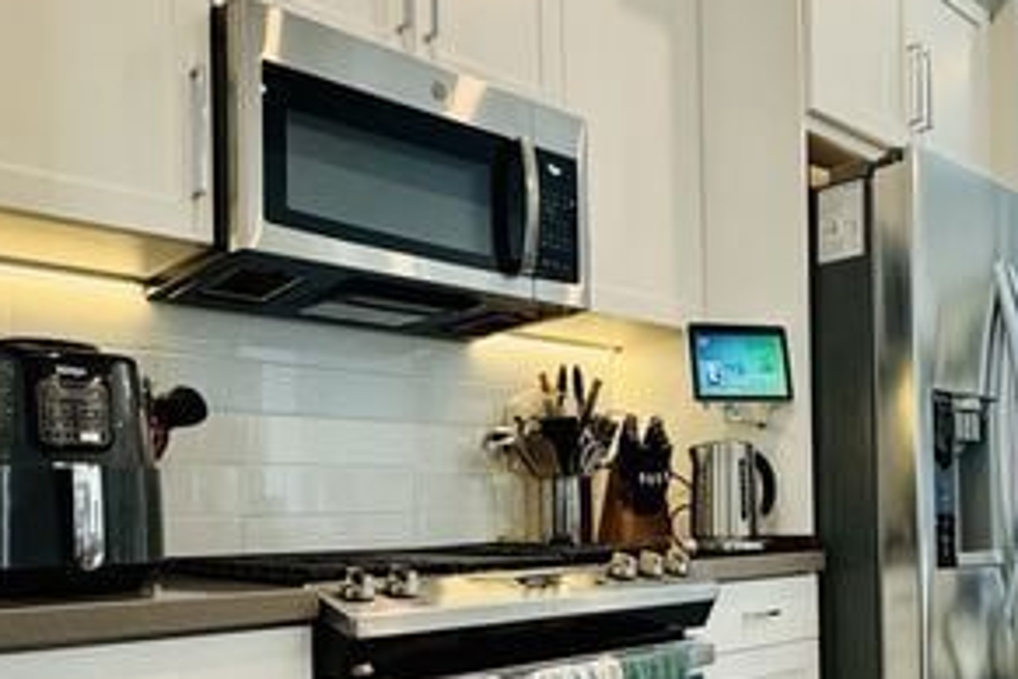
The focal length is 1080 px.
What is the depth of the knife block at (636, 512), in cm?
250.2
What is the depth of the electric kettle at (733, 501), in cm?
239.1
